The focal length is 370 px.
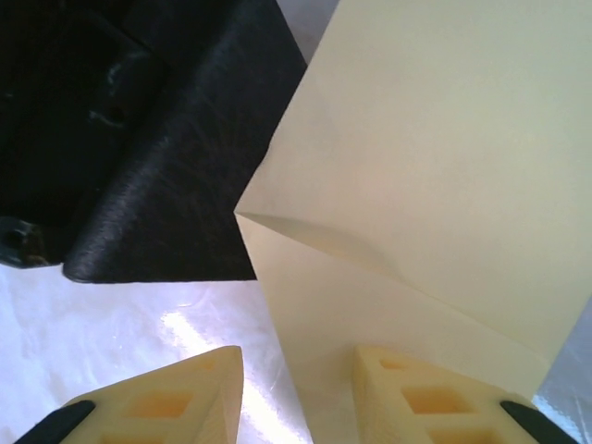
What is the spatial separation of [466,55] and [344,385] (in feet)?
0.35

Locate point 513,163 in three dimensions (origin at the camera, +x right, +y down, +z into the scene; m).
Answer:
(0.063, -0.018, 0.104)

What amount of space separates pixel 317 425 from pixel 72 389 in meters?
0.10

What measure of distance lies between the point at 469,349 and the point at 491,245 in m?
0.03

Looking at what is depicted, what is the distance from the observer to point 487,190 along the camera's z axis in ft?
0.35

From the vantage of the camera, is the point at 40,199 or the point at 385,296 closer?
the point at 40,199

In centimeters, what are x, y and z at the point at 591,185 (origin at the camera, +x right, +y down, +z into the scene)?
(8.1, -1.1, 9.9)

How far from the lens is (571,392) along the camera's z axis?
3.80 inches

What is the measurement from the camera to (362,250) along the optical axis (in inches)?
4.37

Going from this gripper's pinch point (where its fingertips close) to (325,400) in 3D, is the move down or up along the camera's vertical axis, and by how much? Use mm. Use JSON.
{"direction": "down", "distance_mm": 18}

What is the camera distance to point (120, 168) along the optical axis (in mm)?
60

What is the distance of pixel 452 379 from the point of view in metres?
0.07

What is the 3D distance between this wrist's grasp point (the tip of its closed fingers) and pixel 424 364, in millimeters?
32

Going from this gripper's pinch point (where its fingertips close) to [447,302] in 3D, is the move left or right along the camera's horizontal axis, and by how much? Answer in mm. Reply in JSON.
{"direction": "right", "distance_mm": 43}

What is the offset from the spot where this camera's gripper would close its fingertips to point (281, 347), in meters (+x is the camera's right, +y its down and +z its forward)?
(-0.005, 0.003, 0.021)

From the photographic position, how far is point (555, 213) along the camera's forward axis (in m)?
0.10

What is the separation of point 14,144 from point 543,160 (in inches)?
4.80

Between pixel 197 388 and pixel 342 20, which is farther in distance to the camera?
pixel 342 20

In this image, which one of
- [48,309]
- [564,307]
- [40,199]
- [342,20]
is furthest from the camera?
[48,309]

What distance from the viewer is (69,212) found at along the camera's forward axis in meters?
0.06

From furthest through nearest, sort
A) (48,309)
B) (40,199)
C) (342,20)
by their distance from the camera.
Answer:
(48,309)
(342,20)
(40,199)

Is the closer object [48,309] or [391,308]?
[391,308]

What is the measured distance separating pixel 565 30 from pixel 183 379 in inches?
5.36

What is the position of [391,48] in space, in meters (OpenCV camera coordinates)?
(0.031, -0.057, 0.117)

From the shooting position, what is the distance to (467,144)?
109mm

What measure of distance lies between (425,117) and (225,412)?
99 mm

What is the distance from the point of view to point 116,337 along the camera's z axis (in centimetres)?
13.4
